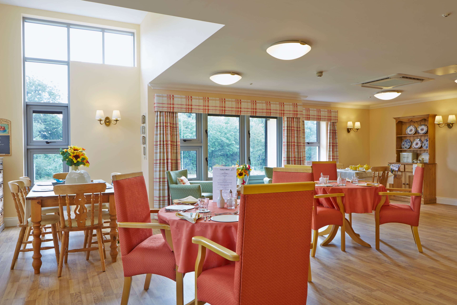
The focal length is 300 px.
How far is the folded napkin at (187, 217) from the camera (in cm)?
222.3
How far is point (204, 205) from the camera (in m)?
2.52
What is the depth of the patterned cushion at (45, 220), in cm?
360.0
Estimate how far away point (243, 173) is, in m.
4.29
